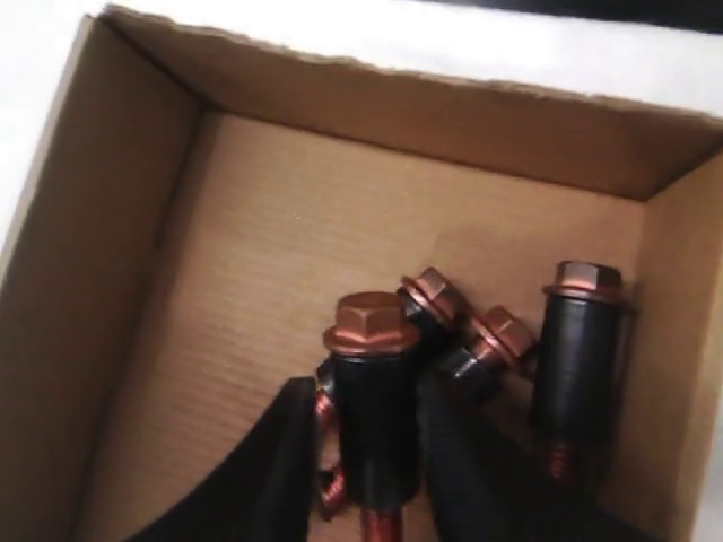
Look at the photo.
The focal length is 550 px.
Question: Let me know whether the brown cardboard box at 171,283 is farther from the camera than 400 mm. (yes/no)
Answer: no

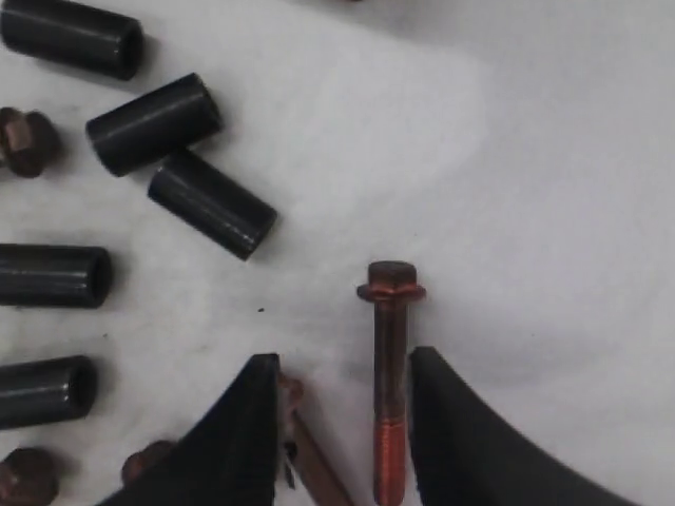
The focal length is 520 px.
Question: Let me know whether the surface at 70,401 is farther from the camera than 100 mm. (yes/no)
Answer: yes

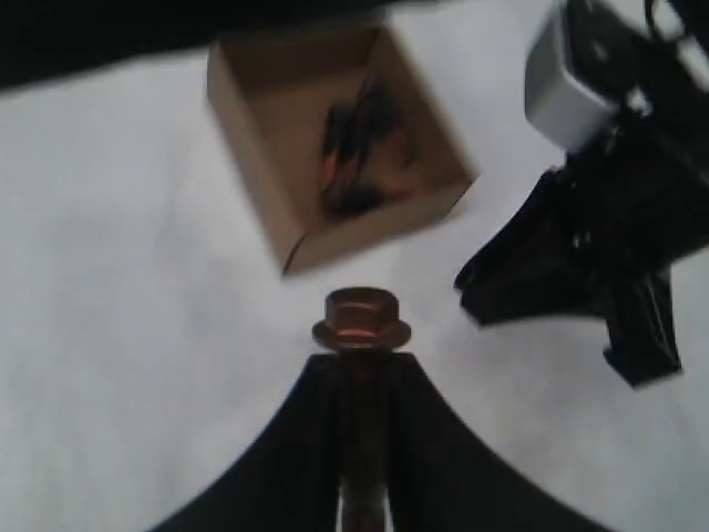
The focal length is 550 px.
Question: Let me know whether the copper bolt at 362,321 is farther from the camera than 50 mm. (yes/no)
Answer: yes

